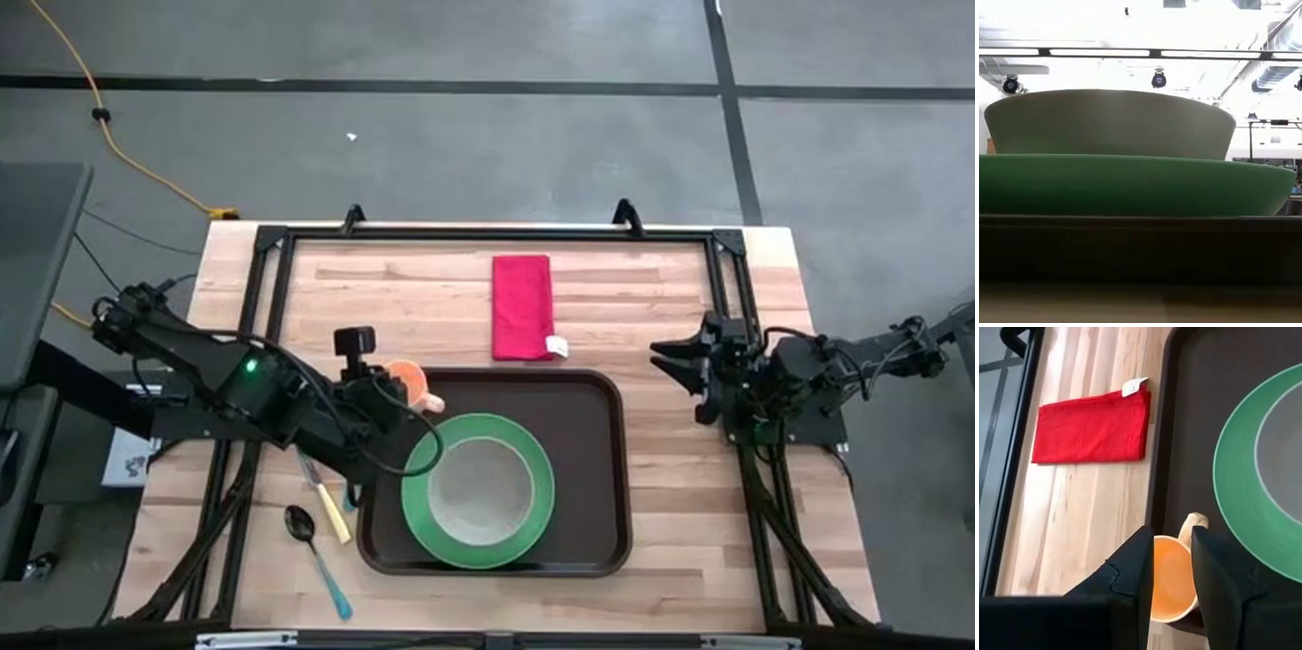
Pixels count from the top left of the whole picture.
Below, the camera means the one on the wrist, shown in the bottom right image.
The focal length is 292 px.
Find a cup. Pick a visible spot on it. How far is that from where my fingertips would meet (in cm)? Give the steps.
Where the fingertips would meet: pixel (1176, 542), depth ≈ 11.0 cm
Cup: pixel (1169, 583), depth ≈ 32.2 cm
Ahead = object depth − fingertip depth = 32.2 − 11.0 = 21.2 cm
Right of the fingertips ≈ 1.2 cm
Down from the fingertips ≈ 8.3 cm
Straight-line distance = √(ahead² + right² + down²) = √(21.2² + 1.2² + 8.3²) = 22.8 cm
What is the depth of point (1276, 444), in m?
0.327
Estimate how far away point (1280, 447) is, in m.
0.334
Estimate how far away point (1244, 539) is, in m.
0.324
